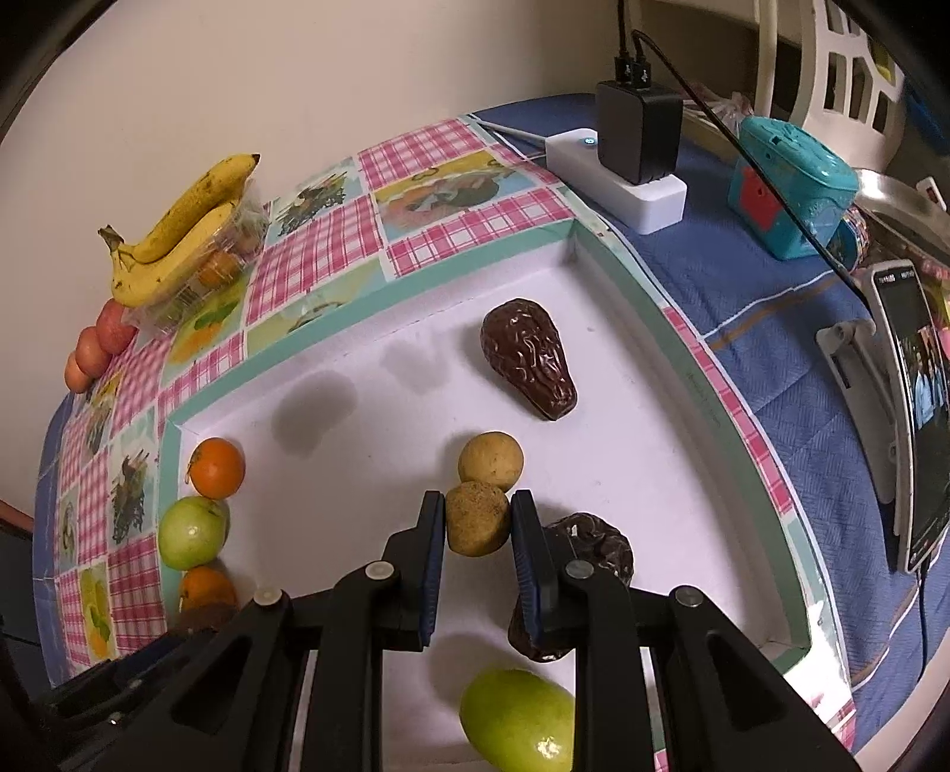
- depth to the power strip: 186 millimetres
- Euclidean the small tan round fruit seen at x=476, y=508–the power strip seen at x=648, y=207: 205 millimetres
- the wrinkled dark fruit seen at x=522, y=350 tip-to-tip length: 54 millimetres
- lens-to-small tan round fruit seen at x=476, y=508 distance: 115 millimetres
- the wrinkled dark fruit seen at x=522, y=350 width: 29 millimetres
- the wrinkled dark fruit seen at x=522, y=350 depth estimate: 148 millimetres
